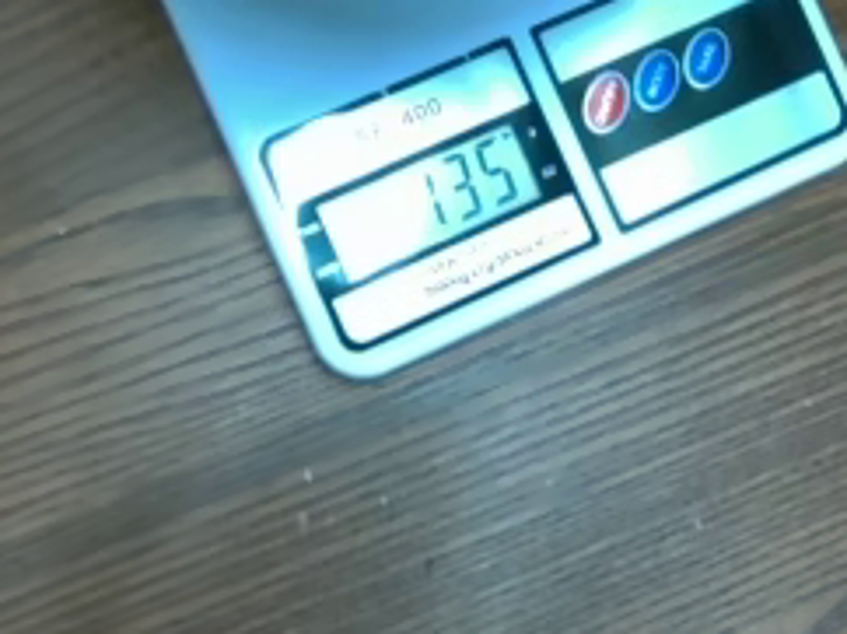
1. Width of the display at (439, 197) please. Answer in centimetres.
2.1 centimetres
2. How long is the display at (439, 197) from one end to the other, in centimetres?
5.1 centimetres
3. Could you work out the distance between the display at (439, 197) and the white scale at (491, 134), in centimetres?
2.0 centimetres
